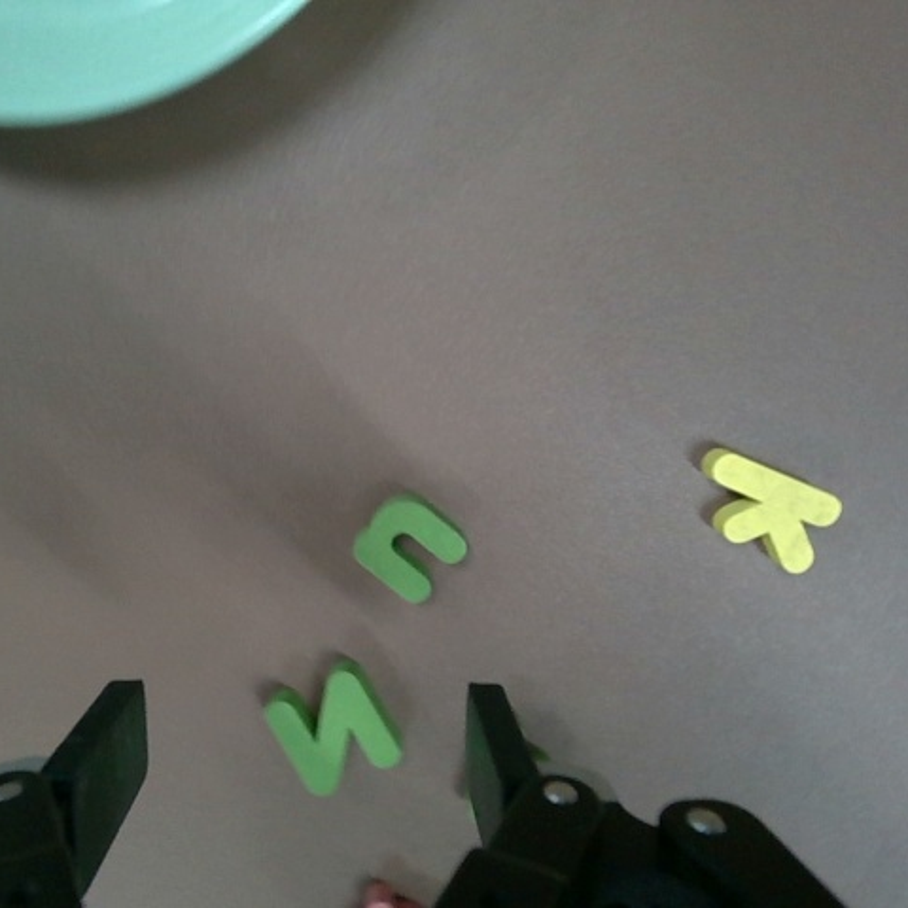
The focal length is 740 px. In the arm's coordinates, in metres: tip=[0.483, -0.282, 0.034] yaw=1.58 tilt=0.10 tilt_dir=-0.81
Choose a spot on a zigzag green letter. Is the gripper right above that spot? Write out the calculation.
Zigzag green letter: at (331, 721)
Where the gripper would land: (326, 655)
Offset right in the image ≈ 0.002 m
Offset up in the image ≈ -0.018 m
Image right, in the arm's axes = (cos(yaw), sin(yaw)) = (cos(1.58), sin(1.58)) = (-0.009, 1.000)
Image up, in the arm's axes = (-sin(yaw), cos(yaw)) = (-1.000, -0.009)
Move = offset right × image right + offset up × image up = 0.002 × (-0.009, 1.000) + (-0.018) × (-1.000, -0.009) = (0.018, 0.002) m
New position = tip + move = (0.483, -0.282) + (0.018, 0.002) = (0.501, -0.280) m
Distance to move = √(0.018² + 0.002²) = 0.018 m
Lined up (within 0.02 m)? 0.018 < 0.02, so yes
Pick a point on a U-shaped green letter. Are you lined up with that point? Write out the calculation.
U-shaped green letter: at (394, 517)
Where the gripper would land: (326, 655)
Offset right in the image ≈ 0.019 m
Offset up in the image ≈ 0.042 m
Image right, in the arm's axes = (cos(yaw), sin(yaw)) = (cos(1.58), sin(1.58)) = (-0.009, 1.000)
Image up, in the arm's axes = (-sin(yaw), cos(yaw)) = (-1.000, -0.009)
Move = offset right × image right + offset up × image up = 0.019 × (-0.009, 1.000) + 0.042 × (-1.000, -0.009) = (-0.042, 0.019) m
New position = tip + move = (0.483, -0.282) + (-0.042, 0.019) = (0.441, -0.263) m
Distance to move = √((-0.042)² + 0.019²) = 0.046 m
Lined up (within 0.02 m)? 0.046 ≥ 0.02, so no
